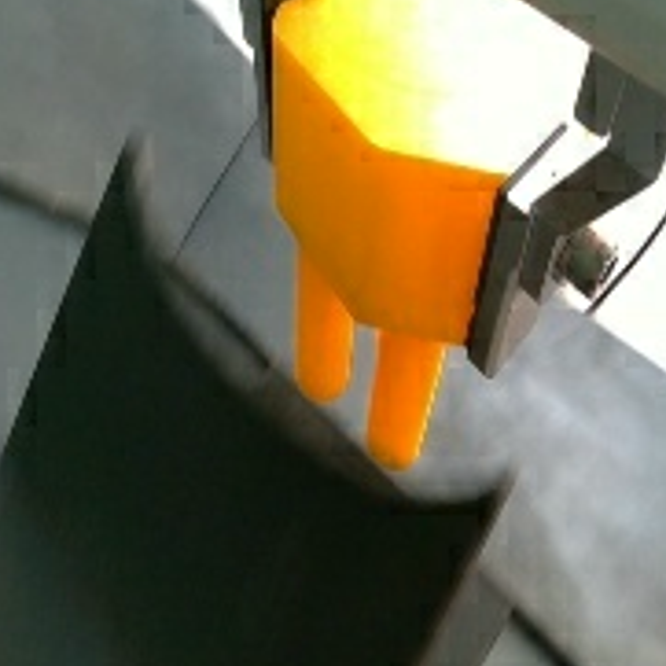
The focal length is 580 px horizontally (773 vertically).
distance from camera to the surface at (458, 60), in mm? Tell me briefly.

About 178mm.

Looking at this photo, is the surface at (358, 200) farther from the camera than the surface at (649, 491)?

No.

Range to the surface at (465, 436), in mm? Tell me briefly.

Roughly 364mm from the viewpoint.

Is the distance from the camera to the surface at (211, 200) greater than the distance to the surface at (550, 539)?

Yes.

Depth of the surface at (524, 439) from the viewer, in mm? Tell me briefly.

The surface at (524, 439) sits about 362mm away.

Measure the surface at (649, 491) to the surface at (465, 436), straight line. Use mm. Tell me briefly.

Looks like 113mm.

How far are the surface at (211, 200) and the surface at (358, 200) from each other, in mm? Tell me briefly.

Roughly 364mm.

